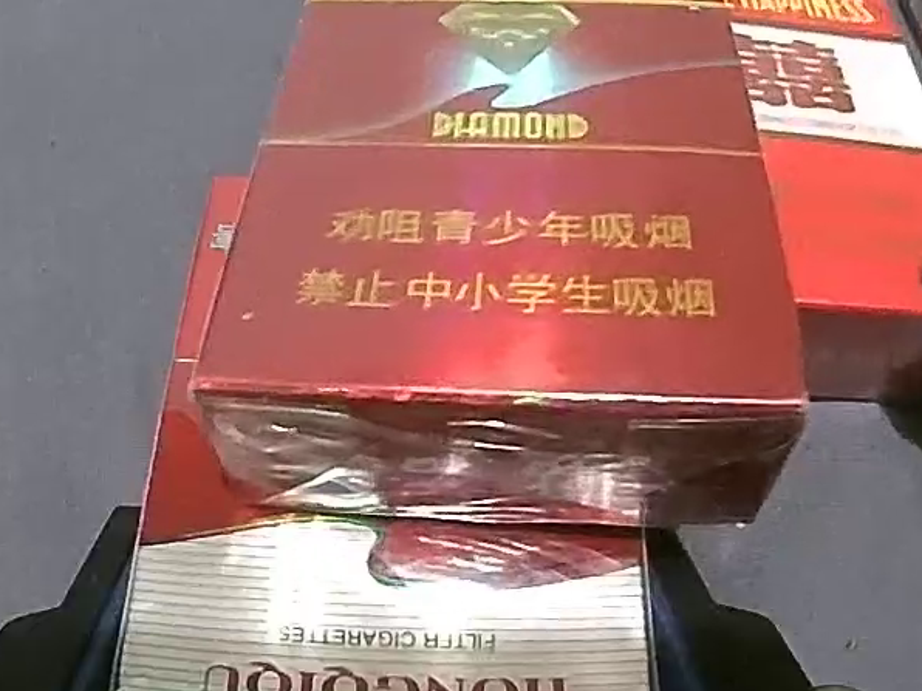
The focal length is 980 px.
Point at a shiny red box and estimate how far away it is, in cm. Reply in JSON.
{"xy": [506, 269], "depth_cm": 9.4}
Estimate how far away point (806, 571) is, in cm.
13.0
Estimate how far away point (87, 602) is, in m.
0.095
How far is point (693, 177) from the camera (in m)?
0.102
